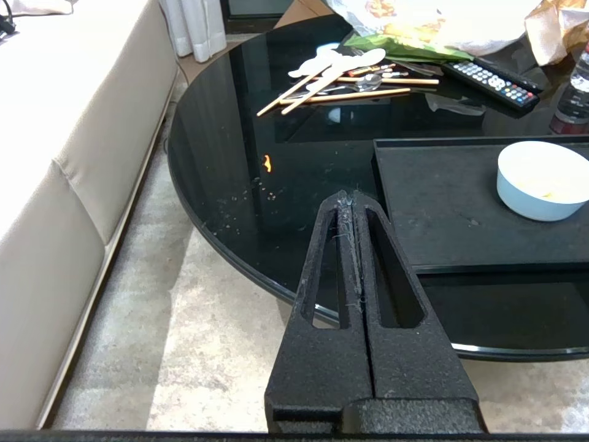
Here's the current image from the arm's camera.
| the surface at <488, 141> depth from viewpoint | 23.2 inches |
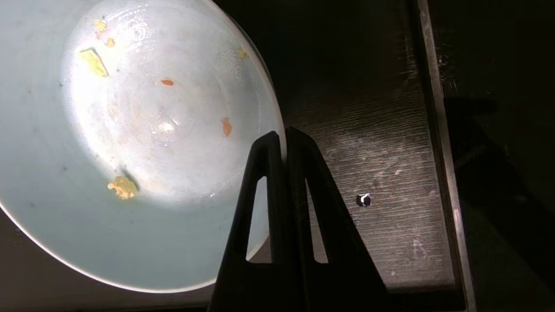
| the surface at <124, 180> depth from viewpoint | 7.6 inches |
